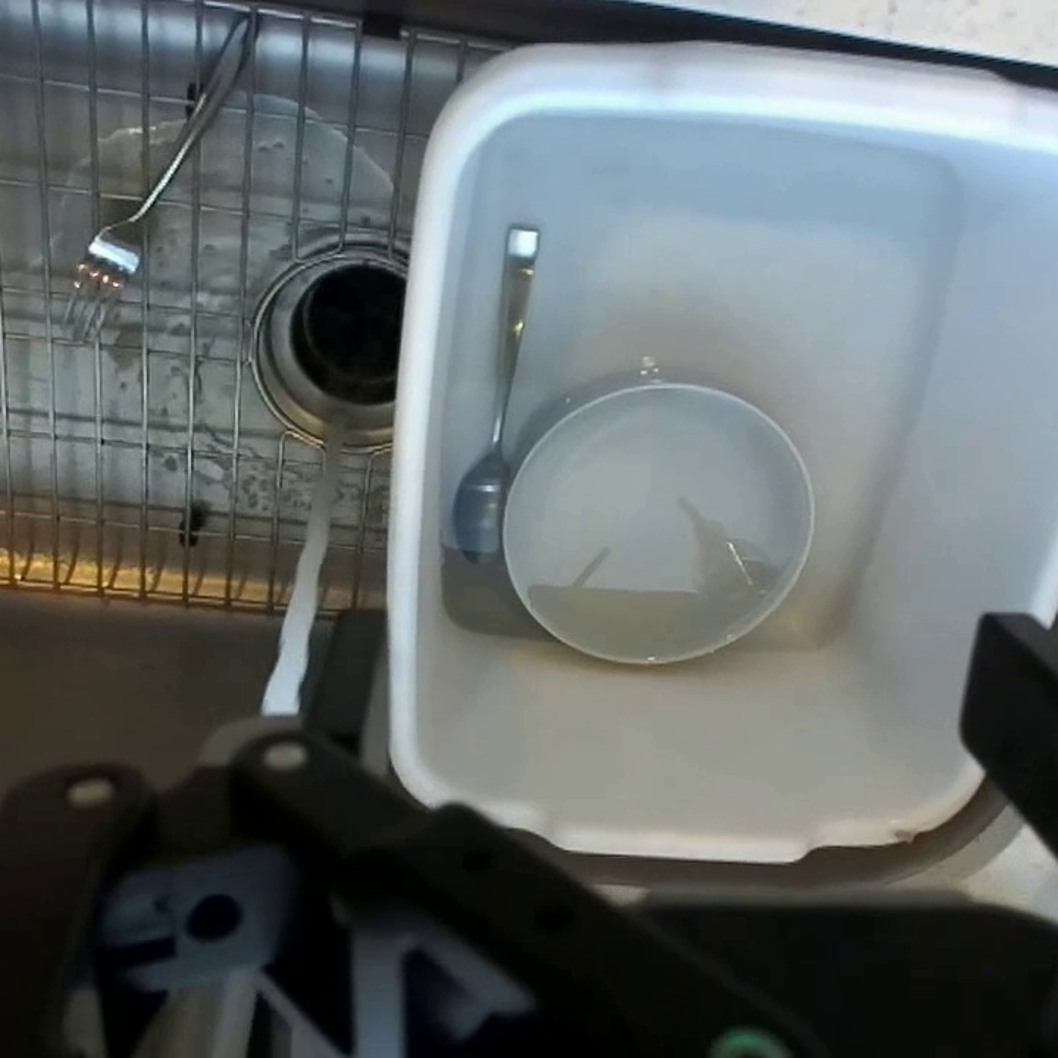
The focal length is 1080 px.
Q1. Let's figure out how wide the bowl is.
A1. 17.6 cm.

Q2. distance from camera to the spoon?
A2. 62.1 cm.

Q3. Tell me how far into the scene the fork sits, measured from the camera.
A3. 58.5 cm.

